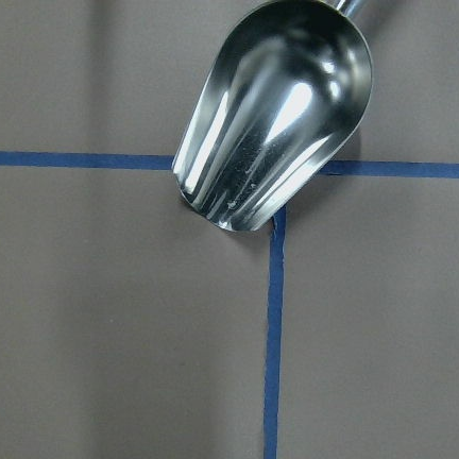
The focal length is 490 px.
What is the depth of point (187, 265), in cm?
33.9
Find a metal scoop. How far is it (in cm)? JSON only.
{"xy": [284, 98], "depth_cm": 31.4}
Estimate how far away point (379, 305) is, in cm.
33.2
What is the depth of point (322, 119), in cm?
31.2
